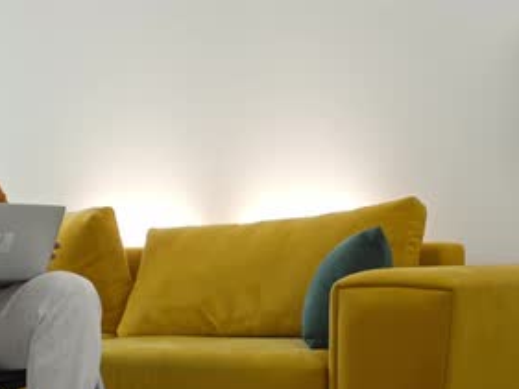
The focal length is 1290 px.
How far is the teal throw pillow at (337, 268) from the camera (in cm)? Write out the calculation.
Edge pixels: (384, 231), (301, 336)
Real size ≈ 30.9 cm
Size in the image = √((384 − 301)² + (336 − 231)²) = 134 px
Distance = focal length × real size / size in the image = 1290 × 30.9 / 134 = 297.5 cm
